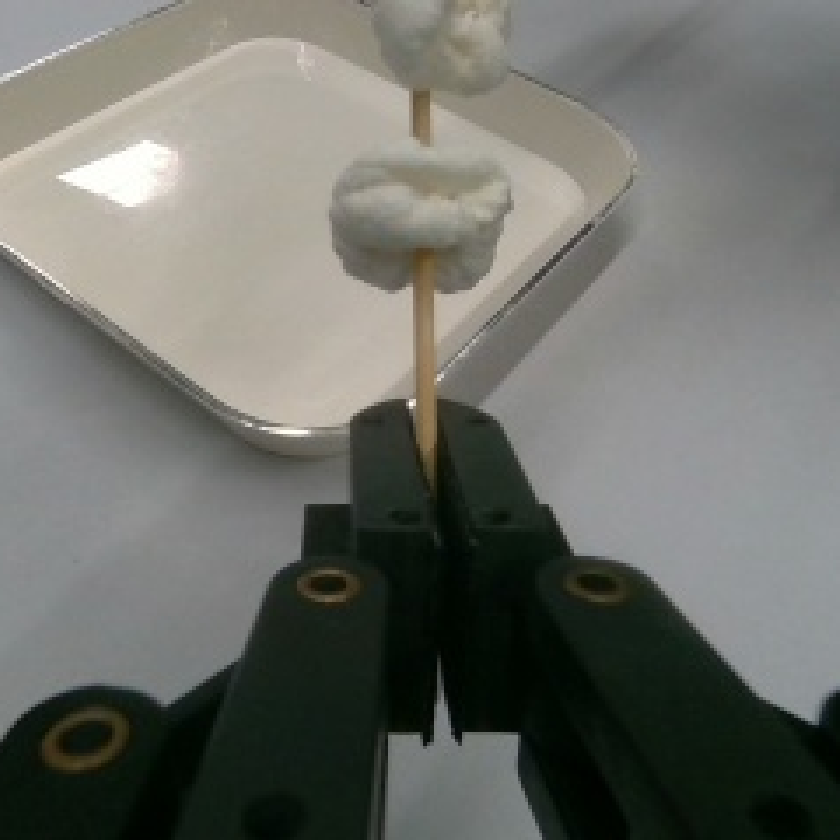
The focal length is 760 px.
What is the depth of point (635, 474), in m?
0.167
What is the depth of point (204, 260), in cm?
19.4
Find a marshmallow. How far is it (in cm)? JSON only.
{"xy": [418, 194], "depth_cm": 9.6}
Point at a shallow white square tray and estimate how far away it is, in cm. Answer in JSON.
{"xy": [141, 162], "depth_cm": 21.6}
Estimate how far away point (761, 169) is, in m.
0.241
